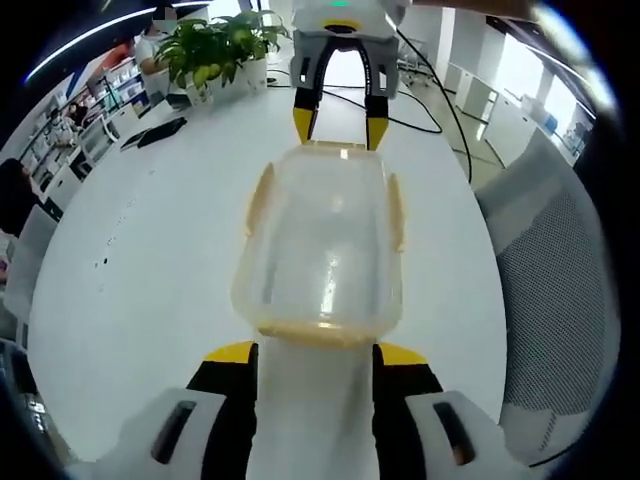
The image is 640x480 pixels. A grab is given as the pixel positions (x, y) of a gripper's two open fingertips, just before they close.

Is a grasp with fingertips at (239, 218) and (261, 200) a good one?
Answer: Yes

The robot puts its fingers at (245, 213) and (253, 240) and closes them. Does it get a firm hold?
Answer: No

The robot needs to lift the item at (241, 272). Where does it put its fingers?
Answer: [[233, 226], [267, 225]]

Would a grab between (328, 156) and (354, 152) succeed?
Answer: No

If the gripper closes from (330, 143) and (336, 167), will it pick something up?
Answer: Yes

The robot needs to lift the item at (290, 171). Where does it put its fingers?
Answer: [[286, 141], [318, 136]]

